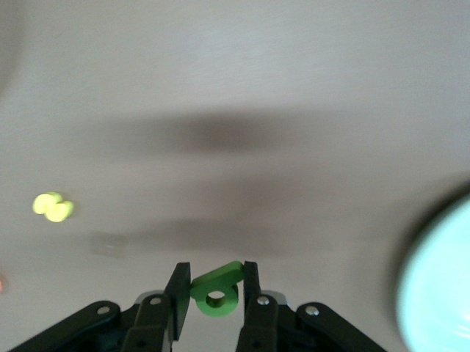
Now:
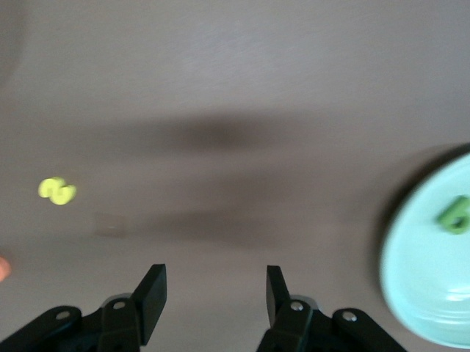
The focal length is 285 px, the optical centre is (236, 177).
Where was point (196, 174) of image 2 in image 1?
[200, 190]
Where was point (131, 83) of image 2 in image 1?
[131, 93]
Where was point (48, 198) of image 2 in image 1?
[44, 214]
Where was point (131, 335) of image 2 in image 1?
on the gripper
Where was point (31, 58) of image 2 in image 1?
[25, 67]
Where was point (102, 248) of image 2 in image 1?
[100, 267]
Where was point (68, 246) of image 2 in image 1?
[65, 264]
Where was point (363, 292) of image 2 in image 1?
[379, 315]
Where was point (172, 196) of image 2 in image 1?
[175, 213]
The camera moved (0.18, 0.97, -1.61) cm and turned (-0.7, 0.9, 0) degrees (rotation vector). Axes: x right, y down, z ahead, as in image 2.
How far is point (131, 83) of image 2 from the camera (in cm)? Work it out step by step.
In image 1: (131, 93)
Lens distortion: small
Without the rotation = (131, 93) rotated by (0.7, -0.9, 0) degrees = (125, 89)
Disparity in x = 125 − 131 = -6 px, too small to triangulate
Estimated depth ≈ 22.2 cm
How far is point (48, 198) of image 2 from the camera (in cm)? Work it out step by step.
In image 1: (44, 214)
Lens distortion: small
Without the rotation = (44, 214) rotated by (0.7, -0.9, 0) degrees = (38, 211)
Disparity in y = 211 − 198 = 13 px
Pixels from centre = 211 − 177 = 34 px
Depth = (focal length × move down − pixels from centre × move ahead) / disparity = (285 × 0.97 − 34 × (-1.61)) / 13 = (276.45 − (-54.74)) / 13 = 331.19 / 13 = 25.5 cm
